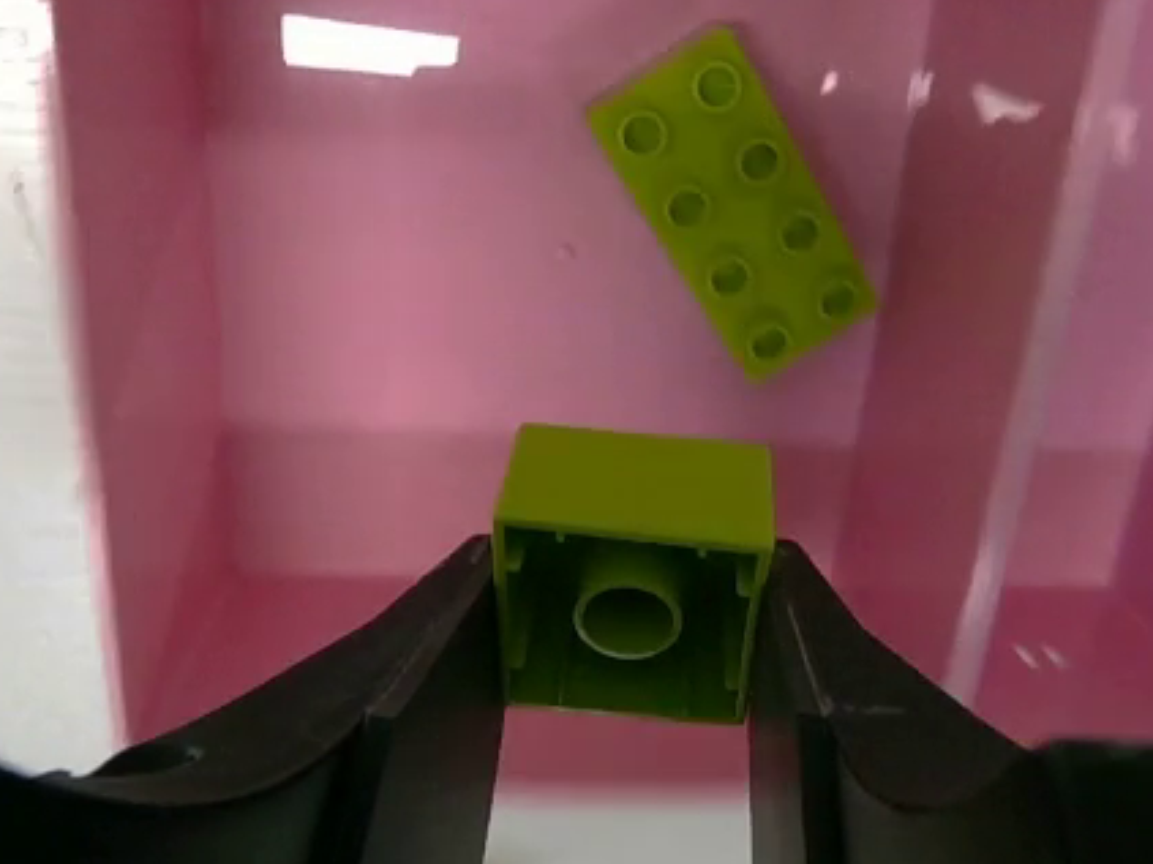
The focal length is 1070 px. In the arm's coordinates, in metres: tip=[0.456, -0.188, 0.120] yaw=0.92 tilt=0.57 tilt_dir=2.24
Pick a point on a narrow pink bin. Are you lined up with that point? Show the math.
Narrow pink bin: at (1151, 91)
Spot straight below the gripper: (613, 562)
Offset right in the picture: about 0.127 m
Offset up in the picture: about 0.063 m
Picture right, in the arm's axes = (cos(yaw), sin(yaw)) = (cos(0.92), sin(0.92)) = (0.606, 0.796)
Picture up, in the arm's axes = (-sin(yaw), cos(yaw)) = (-0.796, 0.606)
Move = offset right * picture right + offset up * picture up = 0.127 * (0.606, 0.796) + 0.063 * (-0.796, 0.606) = (0.027, 0.139) m
Goal = tip + move = (0.456, -0.188) + (0.027, 0.139) = (0.483, -0.049) m
Length of the move = sqrt(0.027^2 + 0.139^2) = 0.142 m
Lined up (within 0.02 m)? 0.142 >= 0.02, so no
